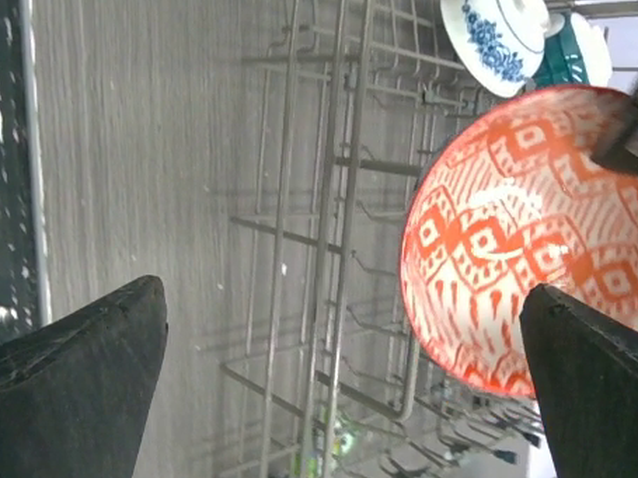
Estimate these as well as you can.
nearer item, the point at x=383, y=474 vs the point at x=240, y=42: the point at x=240, y=42
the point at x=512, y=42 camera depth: 49.6 cm
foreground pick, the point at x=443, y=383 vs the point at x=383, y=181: the point at x=383, y=181
